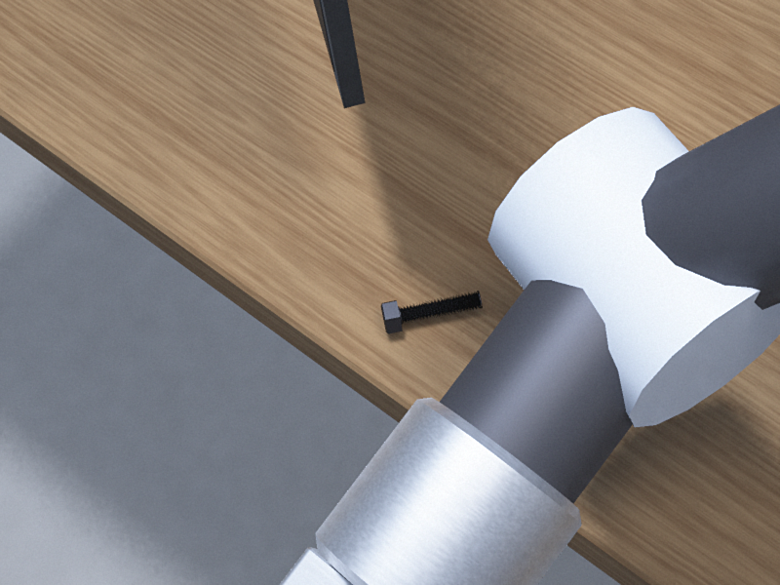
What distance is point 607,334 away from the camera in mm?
420

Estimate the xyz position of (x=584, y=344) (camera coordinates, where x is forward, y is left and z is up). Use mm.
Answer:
(420, -55, -15)

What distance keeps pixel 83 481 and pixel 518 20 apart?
3.059 feet

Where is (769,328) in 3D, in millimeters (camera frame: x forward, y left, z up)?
(441, -113, -11)

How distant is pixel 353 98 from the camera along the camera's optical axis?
1.759 feet

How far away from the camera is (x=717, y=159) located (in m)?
0.404

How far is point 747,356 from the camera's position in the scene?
451 mm

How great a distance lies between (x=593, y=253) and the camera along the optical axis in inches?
16.56

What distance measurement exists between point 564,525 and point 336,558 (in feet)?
0.213

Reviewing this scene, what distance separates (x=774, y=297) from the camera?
41.1cm

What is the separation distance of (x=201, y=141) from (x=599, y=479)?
23.2cm

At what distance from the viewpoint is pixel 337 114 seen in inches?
26.03

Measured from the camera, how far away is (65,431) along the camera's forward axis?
1501mm

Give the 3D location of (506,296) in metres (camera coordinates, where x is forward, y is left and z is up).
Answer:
(0.614, -0.048, -0.002)

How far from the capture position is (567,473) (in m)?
0.423

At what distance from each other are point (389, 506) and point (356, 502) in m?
0.013

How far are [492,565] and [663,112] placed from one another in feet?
0.971

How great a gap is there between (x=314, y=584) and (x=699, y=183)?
0.155 metres

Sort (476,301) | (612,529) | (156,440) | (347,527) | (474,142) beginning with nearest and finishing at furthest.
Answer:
(347,527), (612,529), (476,301), (474,142), (156,440)

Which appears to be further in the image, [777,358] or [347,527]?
[777,358]

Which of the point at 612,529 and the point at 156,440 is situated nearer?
the point at 612,529

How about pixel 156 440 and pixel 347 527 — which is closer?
pixel 347 527

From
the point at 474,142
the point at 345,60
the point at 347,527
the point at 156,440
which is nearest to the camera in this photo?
the point at 347,527
